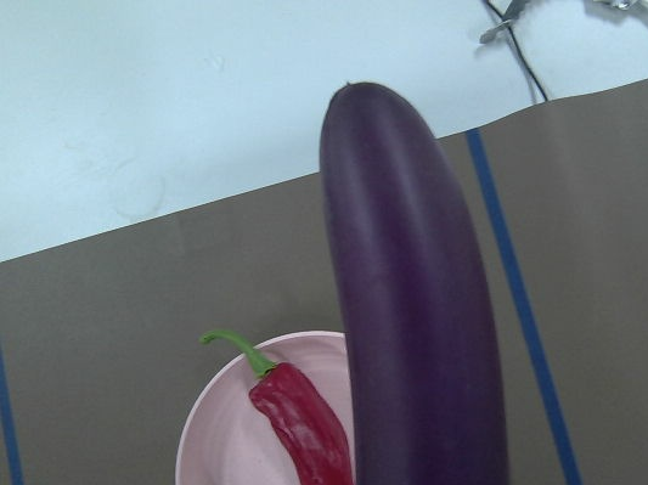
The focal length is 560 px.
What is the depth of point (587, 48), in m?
0.511
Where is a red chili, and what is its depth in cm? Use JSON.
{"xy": [306, 426], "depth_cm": 39.2}
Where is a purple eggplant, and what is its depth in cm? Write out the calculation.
Position in the image: (430, 444)
Endpoints: (347, 341), (494, 326)
Size in the image = sqrt((494 - 347)**2 + (341 - 326)**2) = 148 px
Actual size ~ 3.4 cm
Distance from the camera = focal length * actual size / size in the image = 560 * 3.4 / 148 = 12.9 cm
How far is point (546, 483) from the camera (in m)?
0.386
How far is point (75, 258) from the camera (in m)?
0.445
